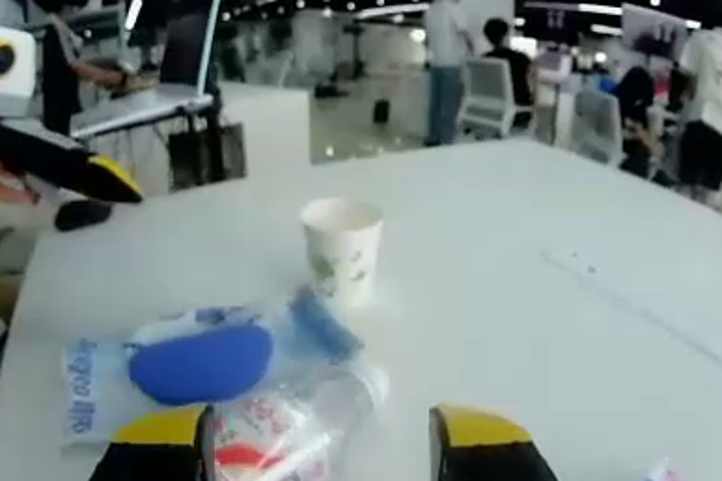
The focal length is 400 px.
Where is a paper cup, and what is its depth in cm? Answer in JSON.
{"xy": [342, 247], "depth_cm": 31.0}
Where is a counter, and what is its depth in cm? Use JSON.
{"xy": [609, 360], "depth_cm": 25.3}
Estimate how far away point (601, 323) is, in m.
0.297
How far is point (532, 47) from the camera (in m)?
2.816
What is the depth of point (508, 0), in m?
4.139
